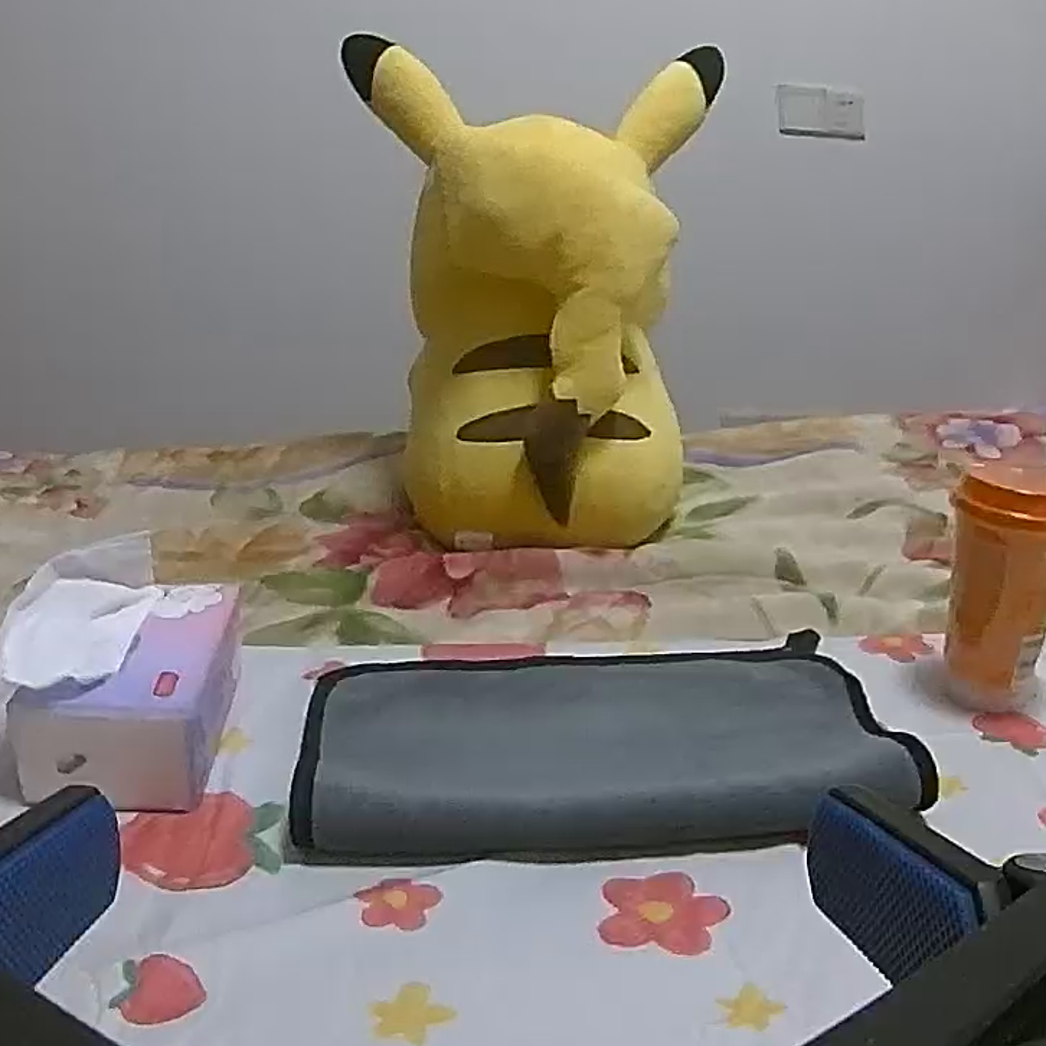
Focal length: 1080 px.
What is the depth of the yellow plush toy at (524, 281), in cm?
89.4
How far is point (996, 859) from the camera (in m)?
0.44
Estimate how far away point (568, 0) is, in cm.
167.6
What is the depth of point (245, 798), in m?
0.50
